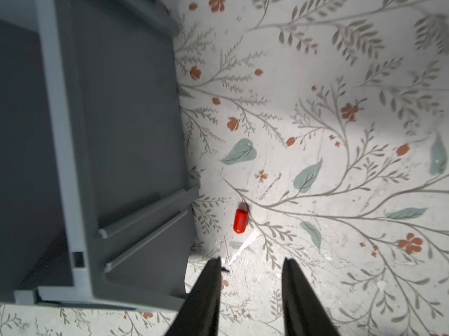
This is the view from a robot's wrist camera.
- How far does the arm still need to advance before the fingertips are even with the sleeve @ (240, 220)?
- 8.6 cm
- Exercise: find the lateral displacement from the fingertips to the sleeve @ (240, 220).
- left 1.3 cm
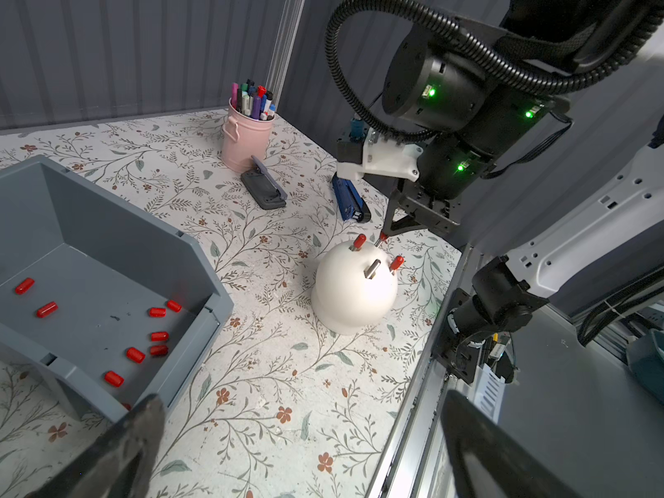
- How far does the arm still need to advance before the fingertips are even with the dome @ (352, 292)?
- 24.0 cm
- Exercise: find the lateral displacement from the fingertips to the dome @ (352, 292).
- right 7.1 cm
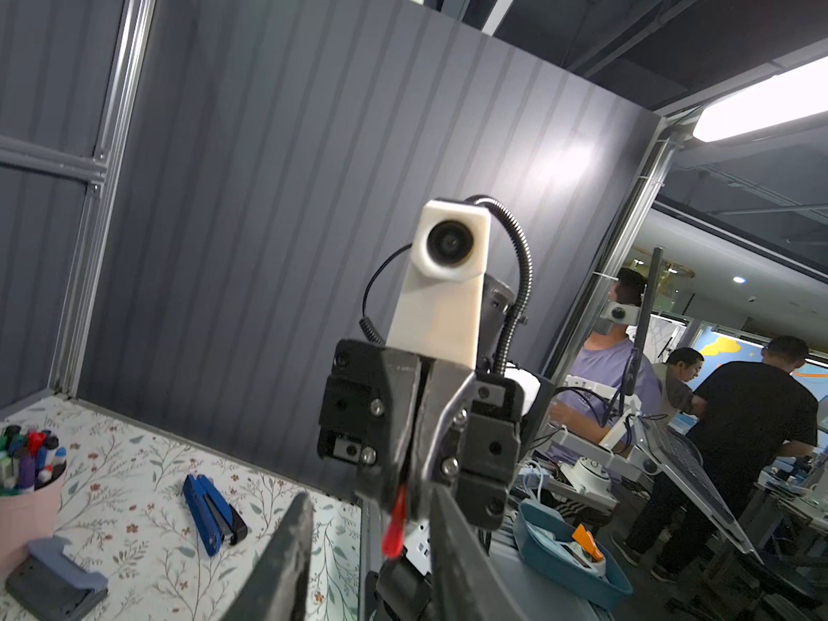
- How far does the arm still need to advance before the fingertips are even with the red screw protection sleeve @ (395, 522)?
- 2.4 cm
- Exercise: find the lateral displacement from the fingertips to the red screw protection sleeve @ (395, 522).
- right 1.2 cm
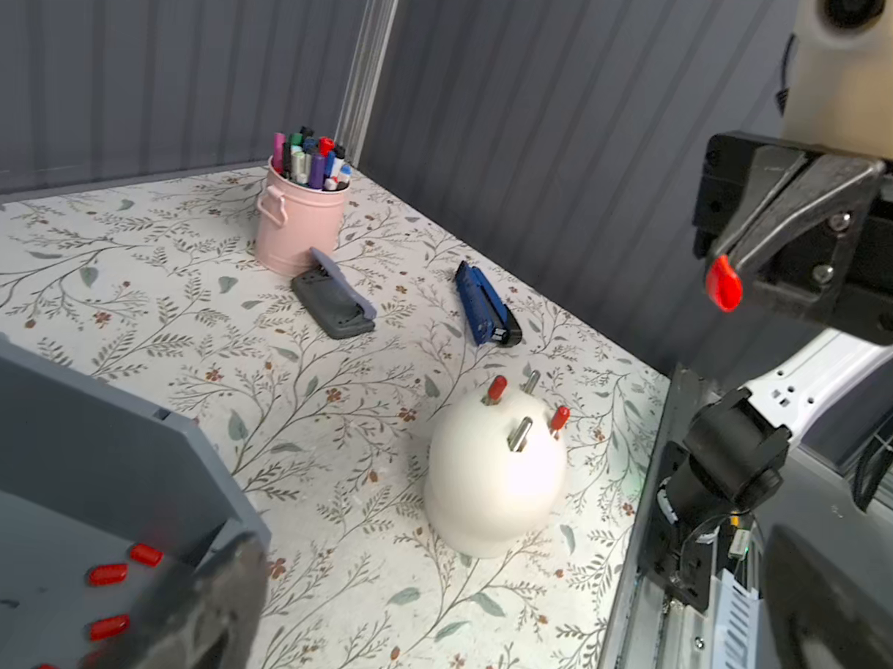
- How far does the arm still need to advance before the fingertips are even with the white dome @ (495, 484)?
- 20.5 cm
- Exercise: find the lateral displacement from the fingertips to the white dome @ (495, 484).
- left 0.8 cm
